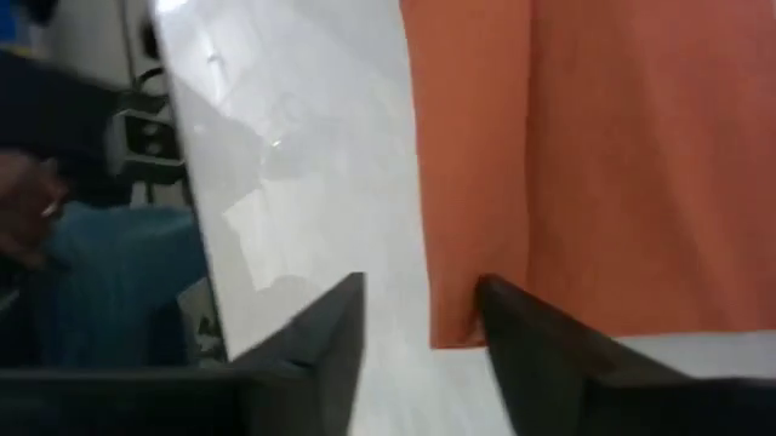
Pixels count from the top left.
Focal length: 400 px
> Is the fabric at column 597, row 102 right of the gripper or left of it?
right
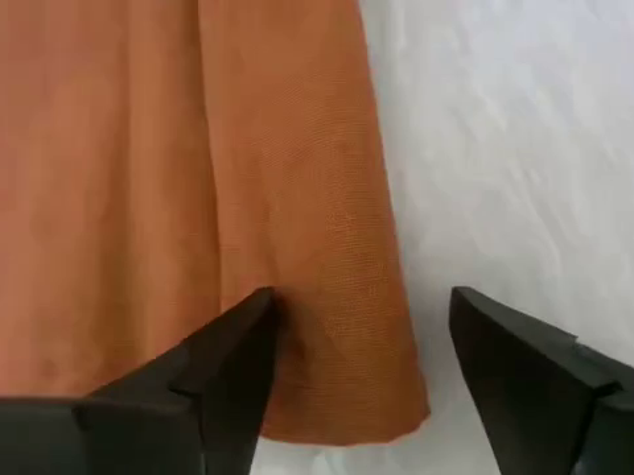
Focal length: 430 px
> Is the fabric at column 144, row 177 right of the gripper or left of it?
left
